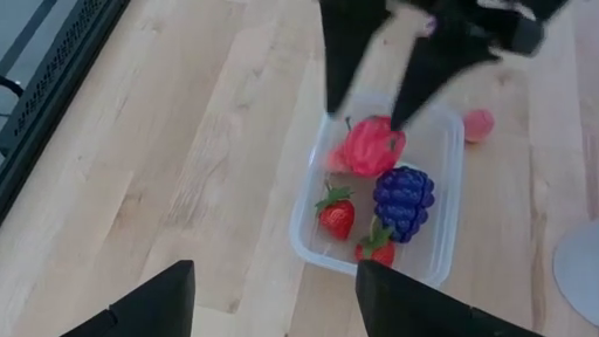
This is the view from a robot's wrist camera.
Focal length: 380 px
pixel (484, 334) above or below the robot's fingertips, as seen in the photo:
below
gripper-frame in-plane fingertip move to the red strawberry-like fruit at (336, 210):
7 cm right, then 5 cm down
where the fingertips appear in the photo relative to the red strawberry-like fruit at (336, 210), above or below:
below
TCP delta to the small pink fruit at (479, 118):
21 cm right, then 2 cm up, then 27 cm forward
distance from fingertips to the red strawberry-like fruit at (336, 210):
23 cm
